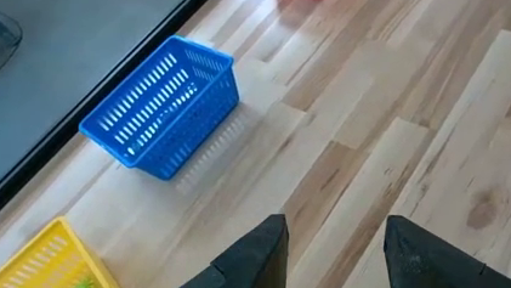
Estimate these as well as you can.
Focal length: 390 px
(1) How far forward, along the gripper's axis, is the blue basket at (152,122) from the tips of the jaws?
A. 56 centimeters
B. 37 centimeters
Solution: B
(2) Along the approach direction, how far must the gripper still advance to reach the yellow basket at (30,284)?
A. 32 centimeters
B. 21 centimeters
Solution: B
(3) What planar nudge makes the fingers point straight at the yellow basket at (30,284)?
A. left by 27 centimeters, up by 17 centimeters
B. right by 27 centimeters, up by 17 centimeters
C. left by 27 centimeters, down by 17 centimeters
D. right by 27 centimeters, down by 17 centimeters
Solution: C
